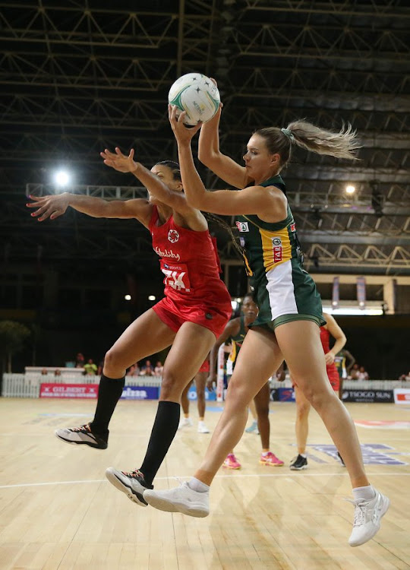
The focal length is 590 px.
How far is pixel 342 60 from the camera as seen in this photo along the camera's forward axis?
1781 cm

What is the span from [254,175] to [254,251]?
0.47m

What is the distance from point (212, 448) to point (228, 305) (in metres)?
1.09

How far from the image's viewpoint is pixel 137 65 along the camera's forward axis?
58.1 feet

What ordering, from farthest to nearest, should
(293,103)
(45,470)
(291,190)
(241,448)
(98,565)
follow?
(291,190) > (293,103) > (241,448) > (45,470) > (98,565)

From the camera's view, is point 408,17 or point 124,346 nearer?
point 124,346

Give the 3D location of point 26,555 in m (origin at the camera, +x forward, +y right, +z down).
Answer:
(3.20, -0.97, 1.47)

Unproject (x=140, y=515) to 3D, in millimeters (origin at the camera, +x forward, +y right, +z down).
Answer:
(4234, -462, 1660)

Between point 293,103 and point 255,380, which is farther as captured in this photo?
point 293,103

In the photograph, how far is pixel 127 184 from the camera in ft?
78.2

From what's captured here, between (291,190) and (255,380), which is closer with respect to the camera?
(255,380)

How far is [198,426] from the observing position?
1025 cm

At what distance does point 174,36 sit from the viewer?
17.3 m

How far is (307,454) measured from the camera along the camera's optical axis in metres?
7.61

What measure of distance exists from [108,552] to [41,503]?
1374mm

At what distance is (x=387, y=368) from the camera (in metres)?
31.3

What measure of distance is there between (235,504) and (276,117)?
1793 centimetres

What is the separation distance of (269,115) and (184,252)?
1784 centimetres

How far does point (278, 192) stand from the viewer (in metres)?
3.28

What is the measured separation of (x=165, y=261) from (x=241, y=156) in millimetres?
18126

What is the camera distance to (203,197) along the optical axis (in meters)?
3.19

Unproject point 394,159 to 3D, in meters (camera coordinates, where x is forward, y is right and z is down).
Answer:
(22.89, 7.38, -4.86)

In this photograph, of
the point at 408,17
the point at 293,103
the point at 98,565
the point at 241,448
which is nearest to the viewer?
the point at 98,565
